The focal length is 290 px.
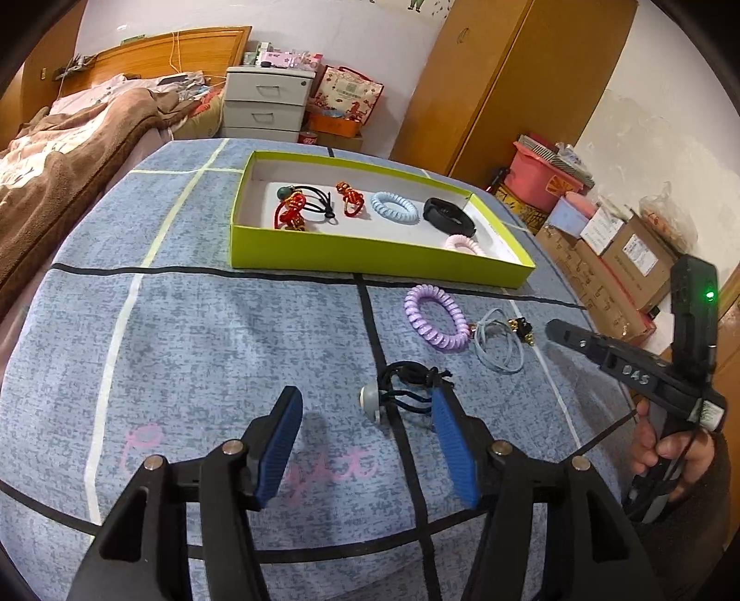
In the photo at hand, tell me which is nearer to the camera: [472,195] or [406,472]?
[406,472]

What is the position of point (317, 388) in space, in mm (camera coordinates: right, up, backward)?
(-25, -36, -142)

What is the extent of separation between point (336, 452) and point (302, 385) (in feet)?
0.127

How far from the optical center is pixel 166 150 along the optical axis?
0.259m

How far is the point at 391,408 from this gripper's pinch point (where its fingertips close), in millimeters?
24

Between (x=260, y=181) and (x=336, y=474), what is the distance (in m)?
0.273

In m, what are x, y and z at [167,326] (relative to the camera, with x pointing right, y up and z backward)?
(-0.112, -0.005, -0.133)

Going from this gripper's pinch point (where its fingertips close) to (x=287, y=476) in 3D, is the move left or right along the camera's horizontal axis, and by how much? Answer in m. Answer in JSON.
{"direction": "left", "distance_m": 0.034}

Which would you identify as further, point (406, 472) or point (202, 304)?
point (202, 304)

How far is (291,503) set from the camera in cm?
9.9

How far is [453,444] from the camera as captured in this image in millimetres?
88

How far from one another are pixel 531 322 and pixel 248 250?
0.819 ft

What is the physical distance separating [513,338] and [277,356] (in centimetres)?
18.6

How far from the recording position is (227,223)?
20.2 cm

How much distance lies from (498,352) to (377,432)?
120 millimetres

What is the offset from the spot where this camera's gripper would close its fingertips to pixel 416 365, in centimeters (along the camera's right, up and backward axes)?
(2.9, 0.8, -2.7)

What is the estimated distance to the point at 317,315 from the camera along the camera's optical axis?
171 mm

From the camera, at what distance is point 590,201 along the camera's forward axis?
2.521 feet

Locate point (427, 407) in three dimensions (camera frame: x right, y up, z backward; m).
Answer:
(0.034, -0.048, -0.147)

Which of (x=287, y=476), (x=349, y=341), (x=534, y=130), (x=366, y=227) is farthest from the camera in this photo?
(x=534, y=130)

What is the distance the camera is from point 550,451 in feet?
0.502

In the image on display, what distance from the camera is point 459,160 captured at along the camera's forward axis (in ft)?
3.184

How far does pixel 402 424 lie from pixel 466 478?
0.234ft

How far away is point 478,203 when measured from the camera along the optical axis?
1.061 ft

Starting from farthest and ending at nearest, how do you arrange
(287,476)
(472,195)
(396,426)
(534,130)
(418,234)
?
(534,130) → (472,195) → (418,234) → (396,426) → (287,476)

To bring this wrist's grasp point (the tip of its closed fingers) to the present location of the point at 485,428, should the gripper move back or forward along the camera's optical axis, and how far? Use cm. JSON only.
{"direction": "back", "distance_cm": 4.6}

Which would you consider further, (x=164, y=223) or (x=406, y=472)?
(x=164, y=223)
